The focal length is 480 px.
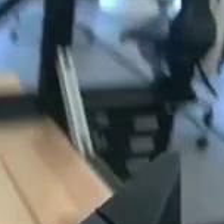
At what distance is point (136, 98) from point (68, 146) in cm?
18.3

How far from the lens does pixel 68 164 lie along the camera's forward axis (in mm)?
647

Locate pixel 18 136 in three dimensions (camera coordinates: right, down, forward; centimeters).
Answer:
(-12.8, 3.4, 70.4)

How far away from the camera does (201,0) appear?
2.514ft

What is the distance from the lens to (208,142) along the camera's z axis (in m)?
2.59

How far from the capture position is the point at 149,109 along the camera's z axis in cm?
83.1

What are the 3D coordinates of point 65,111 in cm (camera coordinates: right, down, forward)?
(-6.4, -0.2, 70.7)

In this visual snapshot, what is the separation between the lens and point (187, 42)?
31.64 inches

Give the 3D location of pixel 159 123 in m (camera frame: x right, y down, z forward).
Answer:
(0.087, 0.020, 0.850)

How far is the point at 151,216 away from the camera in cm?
7.4

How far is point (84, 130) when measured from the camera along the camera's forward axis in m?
0.69

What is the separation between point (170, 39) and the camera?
32.30 inches

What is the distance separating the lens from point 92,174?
0.63 meters
